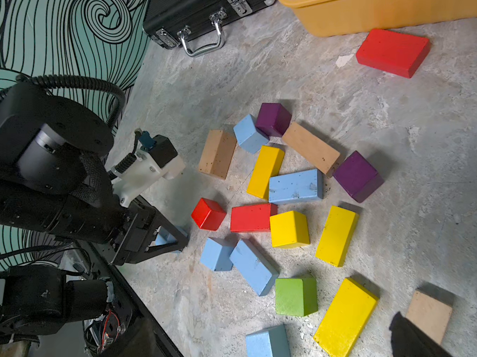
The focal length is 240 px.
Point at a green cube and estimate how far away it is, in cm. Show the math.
Pixel: (294, 290)
Opposite edges: (275, 297), (316, 295)
Span in the image = sqrt((316 - 275)**2 + (297 - 295)**2) = 41 px
Physical span ~ 3.9 cm
Depth = focal length * physical span / span in the image = 240 * 3.9 / 41 = 22.8 cm
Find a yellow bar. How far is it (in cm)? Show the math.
Pixel: (270, 157)
Opposite edges: (257, 196), (274, 147)
Span in the image = sqrt((274 - 257)**2 + (196 - 147)**2) = 52 px
Physical span ~ 5.9 cm
Depth = focal length * physical span / span in the image = 240 * 5.9 / 52 = 27.2 cm
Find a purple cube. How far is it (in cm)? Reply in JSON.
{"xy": [358, 177], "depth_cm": 21.0}
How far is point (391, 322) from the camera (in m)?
0.198
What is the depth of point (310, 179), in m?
0.251
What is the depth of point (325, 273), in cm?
23.7
